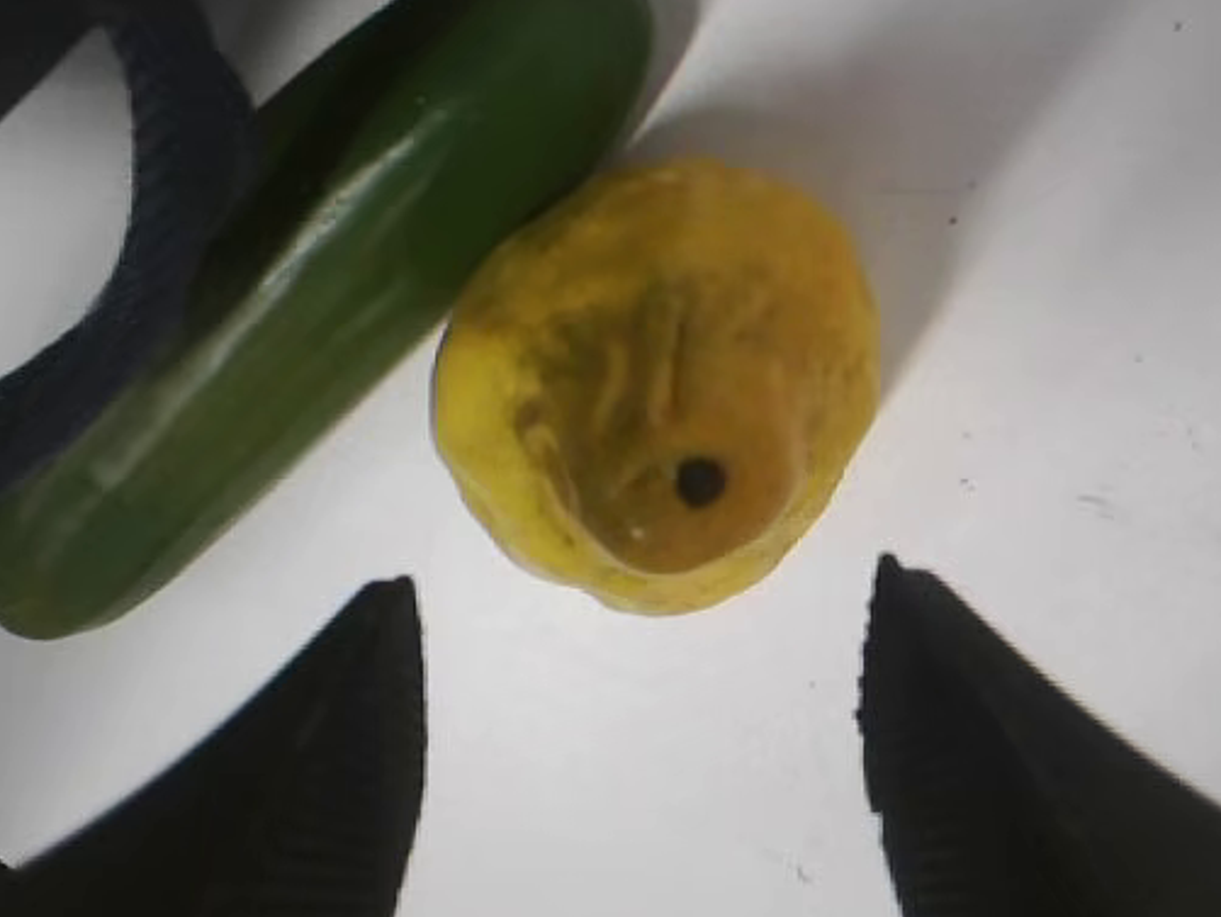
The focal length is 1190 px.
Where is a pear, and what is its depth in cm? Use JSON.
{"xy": [662, 378], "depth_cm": 15.8}
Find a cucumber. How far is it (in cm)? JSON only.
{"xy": [317, 271], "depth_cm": 19.2}
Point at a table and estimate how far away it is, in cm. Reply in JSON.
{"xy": [1183, 222], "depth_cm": 19.6}
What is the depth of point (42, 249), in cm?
25.4
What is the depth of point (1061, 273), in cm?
20.3
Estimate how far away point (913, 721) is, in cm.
10.1
